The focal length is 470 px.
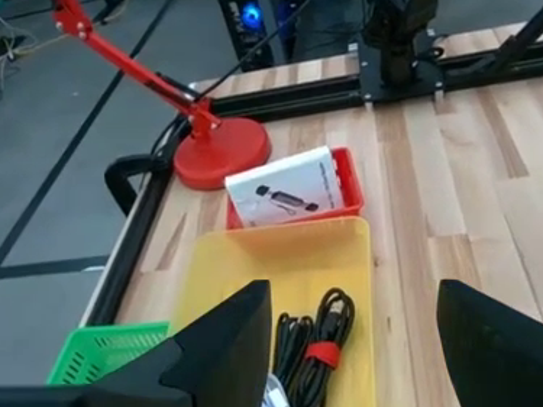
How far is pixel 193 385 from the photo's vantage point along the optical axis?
0.200ft

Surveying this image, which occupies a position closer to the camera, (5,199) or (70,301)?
(70,301)

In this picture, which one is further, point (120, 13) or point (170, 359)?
point (120, 13)

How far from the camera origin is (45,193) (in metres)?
2.526

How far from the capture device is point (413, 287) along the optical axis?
0.469 metres

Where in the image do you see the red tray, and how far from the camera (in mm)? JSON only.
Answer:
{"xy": [346, 177], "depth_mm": 568}

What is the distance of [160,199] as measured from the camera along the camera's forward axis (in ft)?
2.298

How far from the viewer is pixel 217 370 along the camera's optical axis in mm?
65

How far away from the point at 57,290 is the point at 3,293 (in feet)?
0.839

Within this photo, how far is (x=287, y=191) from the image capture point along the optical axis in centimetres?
52.1

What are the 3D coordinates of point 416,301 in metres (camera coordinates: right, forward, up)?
(0.145, 0.455, -0.098)

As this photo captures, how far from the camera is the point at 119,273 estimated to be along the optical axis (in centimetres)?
59.0

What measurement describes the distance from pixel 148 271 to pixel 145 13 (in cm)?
430.8

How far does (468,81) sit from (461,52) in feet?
0.326

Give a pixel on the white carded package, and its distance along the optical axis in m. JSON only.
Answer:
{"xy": [283, 186], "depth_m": 0.514}

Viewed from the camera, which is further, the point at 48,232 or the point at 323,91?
the point at 48,232

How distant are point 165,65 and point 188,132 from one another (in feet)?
9.183

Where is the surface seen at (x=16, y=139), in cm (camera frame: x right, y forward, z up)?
(-159.1, 311.0, 39.7)

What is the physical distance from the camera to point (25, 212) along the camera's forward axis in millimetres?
2430
